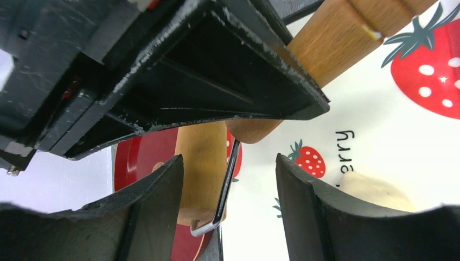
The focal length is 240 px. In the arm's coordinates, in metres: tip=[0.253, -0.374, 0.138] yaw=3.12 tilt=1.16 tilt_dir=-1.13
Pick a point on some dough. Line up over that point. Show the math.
Dough: pixel (374, 190)
Spot straight below the gripper: (314, 157)
Offset right in the image ≈ 0.057 m
Offset up in the image ≈ -0.025 m
Image right, in the arm's axes = (cos(yaw), sin(yaw)) = (cos(3.12), sin(3.12)) = (-1.000, 0.022)
Image up, in the arm's axes = (-sin(yaw), cos(yaw)) = (-0.022, -1.000)
Move = offset right × image right + offset up × image up = 0.057 × (-1.000, 0.022) + (-0.025) × (-0.022, -1.000) = (-0.056, 0.026) m
Target = tip + move = (0.253, -0.374) + (-0.056, 0.026) = (0.197, -0.348) m
Length of the move = √((-0.056)² + 0.026²) = 0.062 m
Lined up before the move (within 0.02 m)? 0.062 ≥ 0.02, so no
